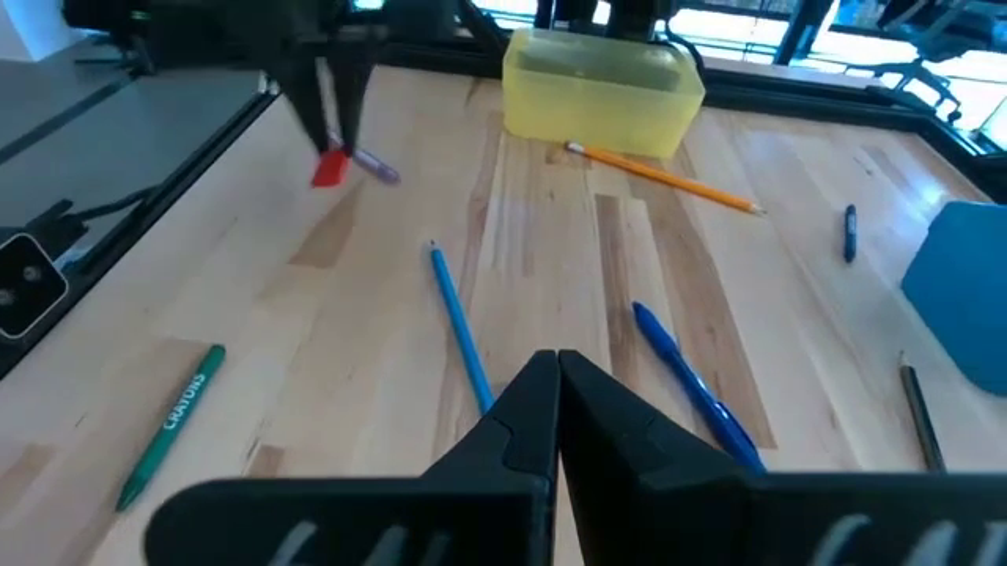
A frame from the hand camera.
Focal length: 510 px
What's the camera's distance to the pencil near x=658, y=175?
A) 10.1 inches
B) 18.1 inches
B
Give me the width of the yellow bin, please.
A) 6.9 inches
B) 11.6 inches
A
Straight-line distance, the pencil near x=658, y=175 to the yellow bin near x=606, y=93?
A) 6.6 inches
B) 3.4 inches
C) 1.8 inches
B
Find the distance between the yellow bin and the camera.
A) 4.0 inches
B) 1.9 inches
C) 8.4 inches
D) 17.8 inches
D
